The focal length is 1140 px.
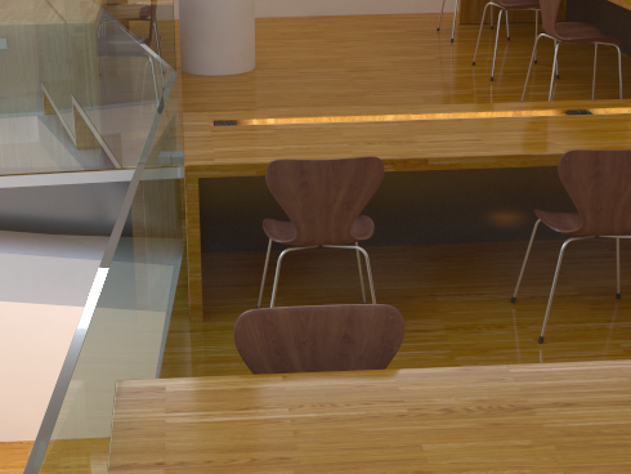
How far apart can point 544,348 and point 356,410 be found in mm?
1828

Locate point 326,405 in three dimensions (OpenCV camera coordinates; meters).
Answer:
(0.02, 0.35, 2.35)

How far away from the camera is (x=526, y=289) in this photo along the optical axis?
452 cm

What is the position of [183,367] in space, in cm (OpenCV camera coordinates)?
(-45, 44, 384)

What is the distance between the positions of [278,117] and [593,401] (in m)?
2.47

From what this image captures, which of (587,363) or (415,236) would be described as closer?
(587,363)

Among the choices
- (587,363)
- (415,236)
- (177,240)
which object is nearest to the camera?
(587,363)

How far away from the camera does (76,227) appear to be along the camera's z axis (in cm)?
502

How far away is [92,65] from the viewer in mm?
4558

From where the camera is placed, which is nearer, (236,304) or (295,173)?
(295,173)

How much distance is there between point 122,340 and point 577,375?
3.62 feet

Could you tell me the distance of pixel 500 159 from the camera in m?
4.11

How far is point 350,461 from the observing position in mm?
2143

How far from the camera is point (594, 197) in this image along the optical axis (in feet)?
12.8

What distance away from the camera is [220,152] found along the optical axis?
13.5ft

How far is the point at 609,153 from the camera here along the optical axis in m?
3.83

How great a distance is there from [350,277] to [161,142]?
1.08 m

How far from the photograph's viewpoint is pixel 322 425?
2272mm

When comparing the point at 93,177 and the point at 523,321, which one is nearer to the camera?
the point at 523,321

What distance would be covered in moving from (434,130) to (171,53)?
110cm

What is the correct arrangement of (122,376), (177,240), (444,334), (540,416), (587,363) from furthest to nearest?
(177,240) → (444,334) → (122,376) → (587,363) → (540,416)

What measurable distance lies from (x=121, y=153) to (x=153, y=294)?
4.10ft

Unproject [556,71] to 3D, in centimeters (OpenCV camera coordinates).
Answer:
(129, -89, 632)
